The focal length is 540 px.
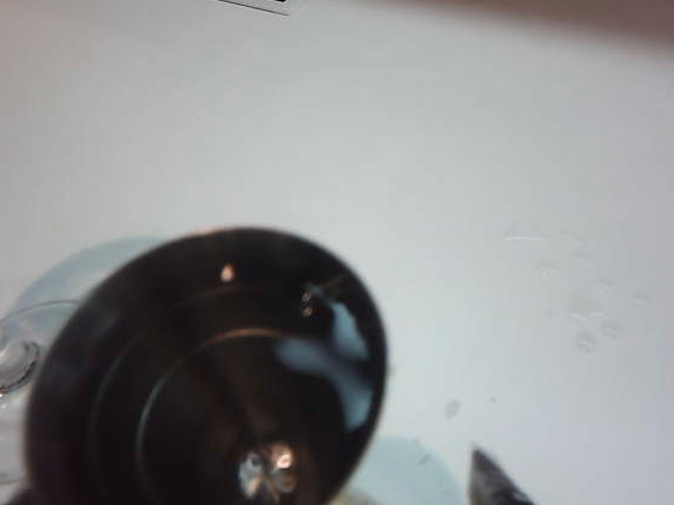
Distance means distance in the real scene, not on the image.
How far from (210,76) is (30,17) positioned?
0.632 ft

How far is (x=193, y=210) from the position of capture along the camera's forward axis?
261mm

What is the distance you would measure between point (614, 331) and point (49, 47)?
39.6 cm

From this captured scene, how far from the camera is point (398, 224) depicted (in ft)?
0.799

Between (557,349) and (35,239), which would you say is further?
(35,239)

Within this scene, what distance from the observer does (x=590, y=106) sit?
11.33 inches

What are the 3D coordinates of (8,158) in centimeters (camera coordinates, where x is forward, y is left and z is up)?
(30.0, 18.2, 5.2)

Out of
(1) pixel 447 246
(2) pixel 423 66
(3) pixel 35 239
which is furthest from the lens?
(2) pixel 423 66

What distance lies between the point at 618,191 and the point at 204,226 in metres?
0.188

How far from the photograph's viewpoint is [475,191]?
0.253 metres

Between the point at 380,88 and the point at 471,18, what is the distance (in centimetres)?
9.6

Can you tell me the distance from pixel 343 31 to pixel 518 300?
233 millimetres

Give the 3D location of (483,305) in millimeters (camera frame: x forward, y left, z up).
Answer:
(211, -57, -20)

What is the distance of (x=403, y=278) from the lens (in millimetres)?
223

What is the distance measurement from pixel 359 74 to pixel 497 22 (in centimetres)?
10.2

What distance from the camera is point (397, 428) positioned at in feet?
0.597

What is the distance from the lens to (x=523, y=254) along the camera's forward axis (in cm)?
22.6

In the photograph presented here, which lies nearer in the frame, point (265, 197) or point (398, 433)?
point (398, 433)

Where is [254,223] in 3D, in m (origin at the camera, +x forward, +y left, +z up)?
(0.252, 0.038, 0.013)

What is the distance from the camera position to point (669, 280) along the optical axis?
212mm

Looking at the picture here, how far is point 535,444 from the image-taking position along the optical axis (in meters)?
0.175

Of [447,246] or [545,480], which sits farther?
[447,246]

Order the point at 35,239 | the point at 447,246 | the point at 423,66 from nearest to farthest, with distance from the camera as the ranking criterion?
the point at 447,246, the point at 35,239, the point at 423,66
